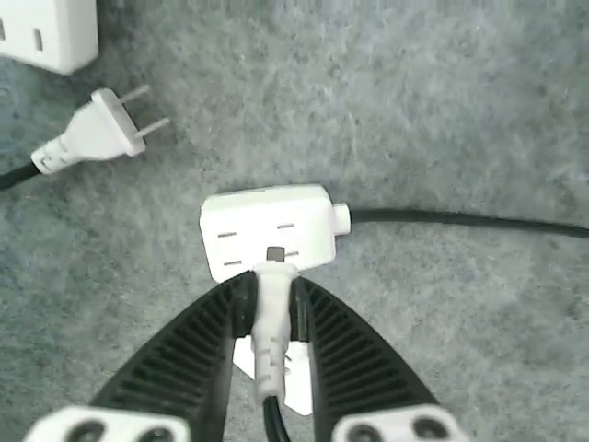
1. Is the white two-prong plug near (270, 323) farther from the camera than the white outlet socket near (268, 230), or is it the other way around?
white outlet socket
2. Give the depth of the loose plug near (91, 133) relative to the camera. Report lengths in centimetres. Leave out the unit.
15.1
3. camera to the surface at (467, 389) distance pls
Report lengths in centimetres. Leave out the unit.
21.1
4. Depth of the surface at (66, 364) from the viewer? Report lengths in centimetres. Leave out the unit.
20.5
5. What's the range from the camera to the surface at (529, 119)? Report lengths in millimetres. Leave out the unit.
162
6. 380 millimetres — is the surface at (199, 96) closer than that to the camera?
yes
